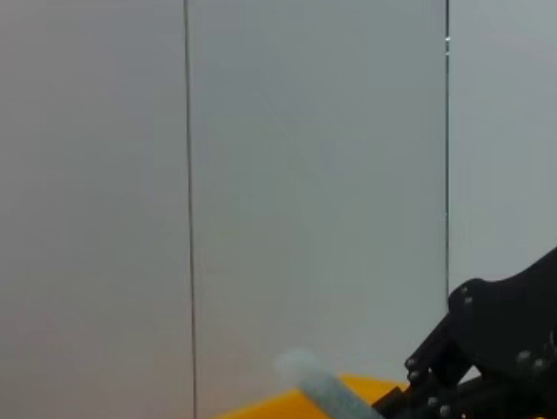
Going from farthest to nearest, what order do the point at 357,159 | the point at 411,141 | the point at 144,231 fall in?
1. the point at 411,141
2. the point at 357,159
3. the point at 144,231

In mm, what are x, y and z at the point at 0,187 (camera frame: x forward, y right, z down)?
(496, -136, -11)

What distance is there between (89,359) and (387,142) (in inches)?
15.65

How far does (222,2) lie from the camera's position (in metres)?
0.65

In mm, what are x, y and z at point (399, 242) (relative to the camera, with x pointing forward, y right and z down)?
(899, 107, 30)

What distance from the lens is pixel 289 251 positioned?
0.74 meters

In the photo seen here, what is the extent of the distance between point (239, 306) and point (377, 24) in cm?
29.2

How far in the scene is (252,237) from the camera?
27.28 inches

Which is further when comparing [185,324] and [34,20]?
[185,324]

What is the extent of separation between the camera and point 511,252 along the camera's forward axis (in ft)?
3.15

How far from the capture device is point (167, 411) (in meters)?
0.62

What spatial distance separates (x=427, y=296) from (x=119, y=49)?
0.48 m

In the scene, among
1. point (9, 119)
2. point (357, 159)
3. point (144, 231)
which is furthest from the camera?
point (357, 159)

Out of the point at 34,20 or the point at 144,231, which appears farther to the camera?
the point at 144,231

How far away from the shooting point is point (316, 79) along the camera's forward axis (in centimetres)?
75.8

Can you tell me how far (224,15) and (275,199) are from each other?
0.14 meters

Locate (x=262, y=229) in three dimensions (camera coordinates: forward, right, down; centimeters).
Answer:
(70.3, -1.1, 1.4)

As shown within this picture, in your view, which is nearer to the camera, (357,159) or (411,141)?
(357,159)

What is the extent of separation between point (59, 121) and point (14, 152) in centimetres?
3.6

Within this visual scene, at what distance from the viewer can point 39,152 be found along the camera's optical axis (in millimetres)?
517

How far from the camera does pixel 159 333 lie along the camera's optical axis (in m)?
0.61

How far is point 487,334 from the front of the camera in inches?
15.95

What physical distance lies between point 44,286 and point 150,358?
0.10 meters
